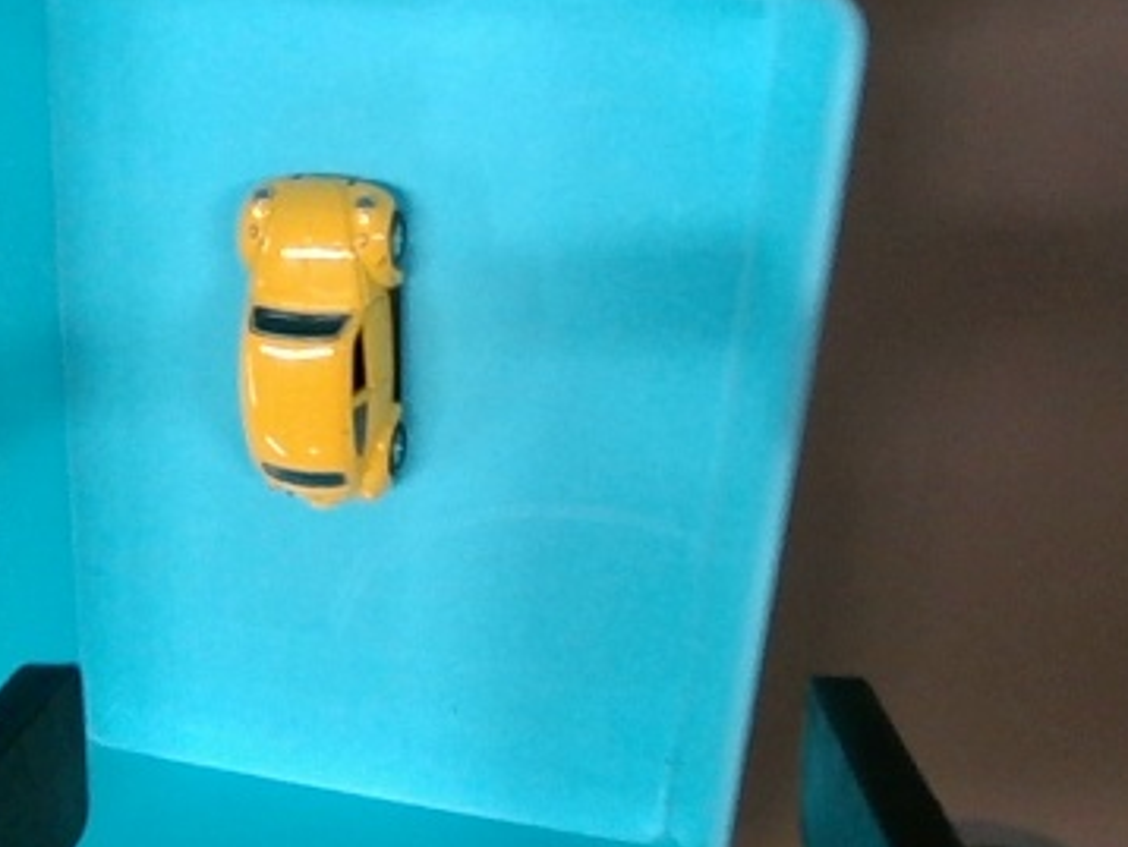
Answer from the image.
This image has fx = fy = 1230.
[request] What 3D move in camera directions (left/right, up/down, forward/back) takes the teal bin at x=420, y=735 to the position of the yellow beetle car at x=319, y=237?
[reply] left: 2.4 centimeters; up: 17.8 centimeters; back: 7.6 centimeters
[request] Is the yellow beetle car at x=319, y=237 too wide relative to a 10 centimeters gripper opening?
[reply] nope
